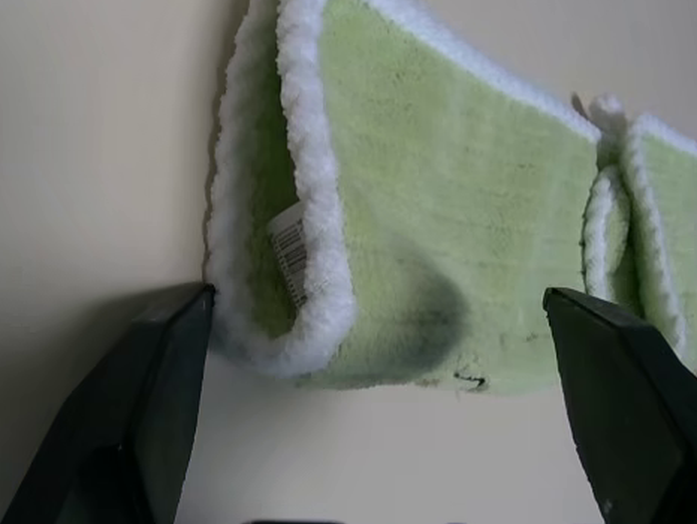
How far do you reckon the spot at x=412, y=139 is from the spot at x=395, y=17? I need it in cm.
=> About 3.3 cm
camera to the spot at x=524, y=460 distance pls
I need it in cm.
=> About 24.6 cm
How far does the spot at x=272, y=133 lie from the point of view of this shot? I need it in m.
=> About 0.134 m
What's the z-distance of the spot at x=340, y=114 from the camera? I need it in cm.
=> About 14.3 cm
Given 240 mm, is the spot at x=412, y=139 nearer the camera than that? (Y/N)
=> Y
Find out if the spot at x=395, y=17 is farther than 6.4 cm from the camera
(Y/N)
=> Y
